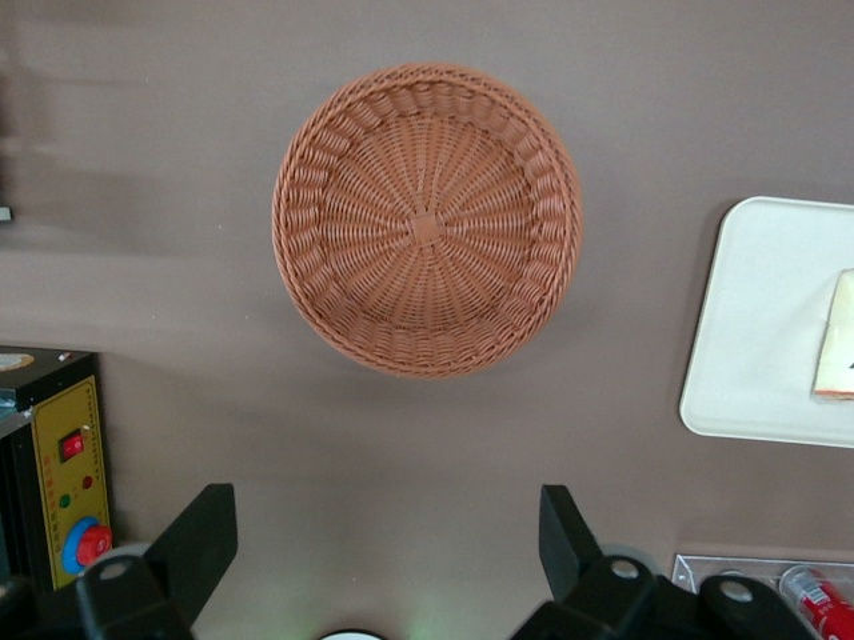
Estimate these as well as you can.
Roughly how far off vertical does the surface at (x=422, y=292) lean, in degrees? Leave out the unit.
88
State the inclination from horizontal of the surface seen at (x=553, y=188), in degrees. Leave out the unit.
64
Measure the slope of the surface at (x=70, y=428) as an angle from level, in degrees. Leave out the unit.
89
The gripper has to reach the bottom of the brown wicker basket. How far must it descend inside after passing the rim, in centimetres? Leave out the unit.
4.8
